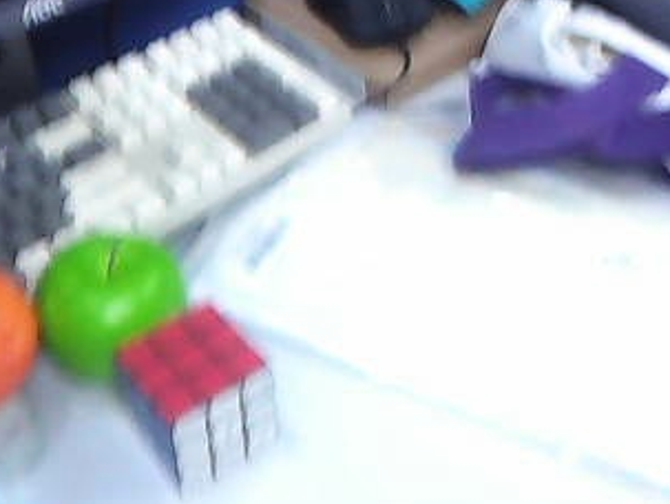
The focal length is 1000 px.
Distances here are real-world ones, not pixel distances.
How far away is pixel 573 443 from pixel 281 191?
0.804ft

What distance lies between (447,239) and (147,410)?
212 mm

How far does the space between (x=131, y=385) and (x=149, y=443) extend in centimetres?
3.9

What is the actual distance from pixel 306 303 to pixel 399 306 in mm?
53

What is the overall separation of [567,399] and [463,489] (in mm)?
74

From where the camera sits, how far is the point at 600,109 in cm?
60.0

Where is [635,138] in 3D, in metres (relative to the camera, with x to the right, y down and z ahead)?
(0.185, -0.070, 0.614)

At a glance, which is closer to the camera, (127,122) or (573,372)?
(573,372)

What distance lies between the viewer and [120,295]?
515 mm

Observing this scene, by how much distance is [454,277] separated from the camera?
58.8 cm

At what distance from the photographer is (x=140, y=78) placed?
2.199 feet

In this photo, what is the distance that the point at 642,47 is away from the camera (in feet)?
2.114

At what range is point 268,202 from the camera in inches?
25.34

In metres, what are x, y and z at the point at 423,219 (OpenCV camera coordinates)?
(0.055, -0.020, 0.623)

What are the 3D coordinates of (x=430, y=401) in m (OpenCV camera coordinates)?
(0.050, 0.078, 0.538)

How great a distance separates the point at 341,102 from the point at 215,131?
0.088 m

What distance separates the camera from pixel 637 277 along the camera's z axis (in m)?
0.582

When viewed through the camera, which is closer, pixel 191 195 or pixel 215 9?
pixel 191 195

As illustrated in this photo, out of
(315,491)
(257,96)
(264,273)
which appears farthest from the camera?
(257,96)

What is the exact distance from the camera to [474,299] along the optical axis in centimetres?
57.5

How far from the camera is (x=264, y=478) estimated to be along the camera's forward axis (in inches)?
20.12

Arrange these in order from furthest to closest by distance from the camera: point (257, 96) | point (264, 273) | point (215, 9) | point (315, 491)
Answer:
point (215, 9) → point (257, 96) → point (264, 273) → point (315, 491)

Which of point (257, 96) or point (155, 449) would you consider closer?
point (155, 449)
